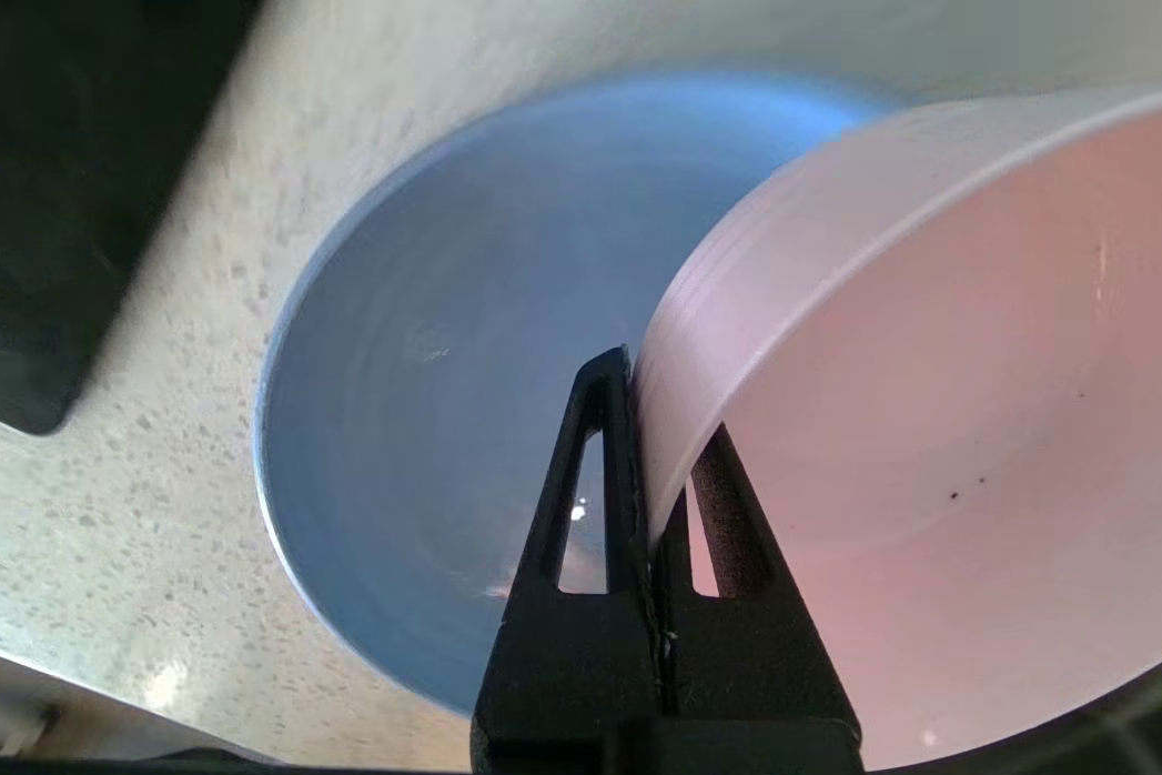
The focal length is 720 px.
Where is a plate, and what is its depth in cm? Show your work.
Pixel: (424, 390)
Edges: (309, 605), (668, 79)
Apparent size = √((668 − 309)² + (605 − 79)²) = 637 px
Real size ≈ 16.8 cm
Depth = focal length × real size ÷ apparent size = 720 × 16.8 ÷ 637 = 19.0 cm
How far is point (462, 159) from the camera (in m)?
0.160
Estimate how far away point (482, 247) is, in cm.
17.6
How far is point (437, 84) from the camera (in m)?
0.162
